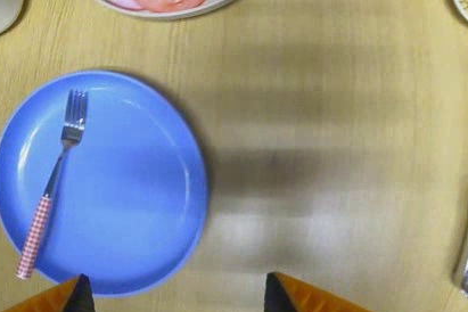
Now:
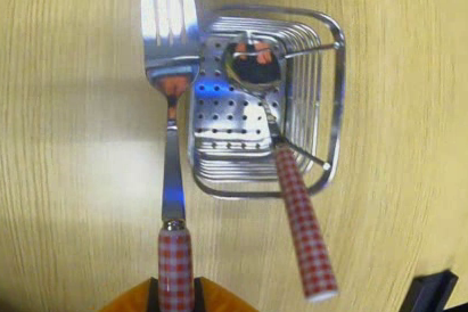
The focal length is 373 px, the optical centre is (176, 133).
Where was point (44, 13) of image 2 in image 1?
[351, 165]
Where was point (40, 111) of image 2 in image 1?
[336, 259]
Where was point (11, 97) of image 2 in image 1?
[308, 245]
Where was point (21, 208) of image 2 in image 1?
out of view
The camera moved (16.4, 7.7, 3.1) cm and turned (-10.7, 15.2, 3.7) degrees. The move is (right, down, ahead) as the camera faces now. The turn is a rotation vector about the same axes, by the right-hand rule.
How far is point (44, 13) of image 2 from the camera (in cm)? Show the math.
In image 1: (351, 165)
Lens distortion: too large to triangulate
Depth by eye ≈ 26.6 cm
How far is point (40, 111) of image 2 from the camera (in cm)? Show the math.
In image 1: (336, 259)
Lens distortion: too large to triangulate
Depth by eye ≈ 27.8 cm
